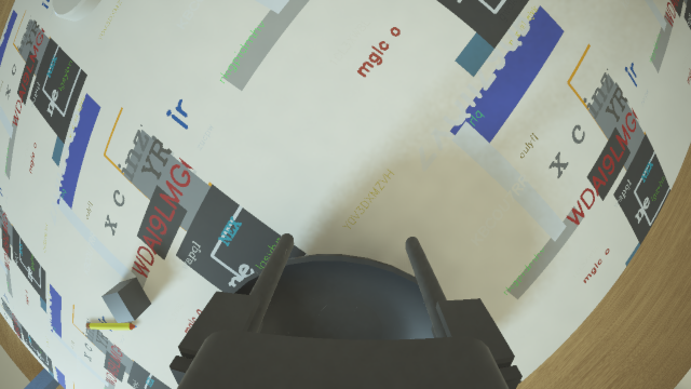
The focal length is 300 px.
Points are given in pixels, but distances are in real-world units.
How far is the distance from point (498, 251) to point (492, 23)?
0.17 meters

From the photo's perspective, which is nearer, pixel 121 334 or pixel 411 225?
pixel 411 225

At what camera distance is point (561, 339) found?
23.0cm

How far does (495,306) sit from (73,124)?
42.3cm

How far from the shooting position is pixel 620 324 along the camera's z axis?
1.01 m

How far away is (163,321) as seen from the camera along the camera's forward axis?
23.9cm

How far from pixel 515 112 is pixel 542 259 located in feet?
0.41

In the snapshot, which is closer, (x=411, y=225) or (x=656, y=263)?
(x=411, y=225)

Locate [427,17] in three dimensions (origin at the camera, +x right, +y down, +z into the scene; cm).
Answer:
(5.5, -11.9, 17.0)

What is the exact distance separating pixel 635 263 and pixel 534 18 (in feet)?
5.09

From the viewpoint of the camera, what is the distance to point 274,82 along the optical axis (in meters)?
0.18

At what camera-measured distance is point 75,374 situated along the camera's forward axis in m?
0.30

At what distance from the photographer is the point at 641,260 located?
0.92m

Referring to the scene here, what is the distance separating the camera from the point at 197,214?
0.21 meters

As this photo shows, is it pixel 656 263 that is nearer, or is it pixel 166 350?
pixel 166 350

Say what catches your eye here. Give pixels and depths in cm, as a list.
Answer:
- cube [126, 300]: 20.5 cm
- pen [110, 325]: 24.1 cm

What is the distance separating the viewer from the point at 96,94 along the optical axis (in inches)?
7.38

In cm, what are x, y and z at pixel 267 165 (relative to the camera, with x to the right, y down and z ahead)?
(-5.4, -2.0, 19.8)
